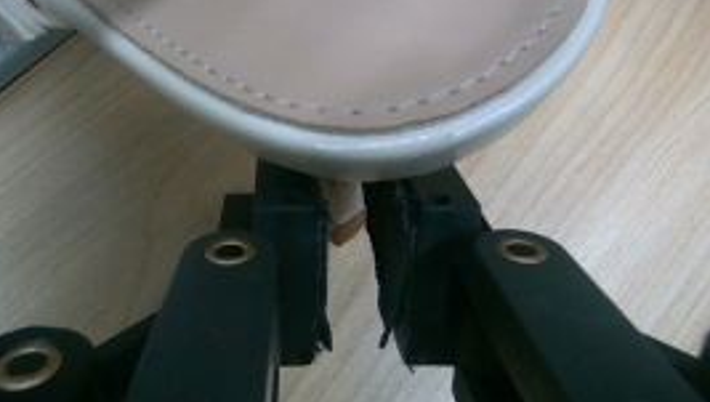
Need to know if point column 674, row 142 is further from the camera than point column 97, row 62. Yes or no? yes
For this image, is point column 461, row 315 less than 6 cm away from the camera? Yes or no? no
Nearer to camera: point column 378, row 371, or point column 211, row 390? point column 211, row 390
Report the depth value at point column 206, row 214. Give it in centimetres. approx. 14.1 cm
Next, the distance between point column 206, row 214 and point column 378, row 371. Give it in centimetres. approx. 5.6 cm
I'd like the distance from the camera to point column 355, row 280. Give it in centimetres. approx. 14.3 cm
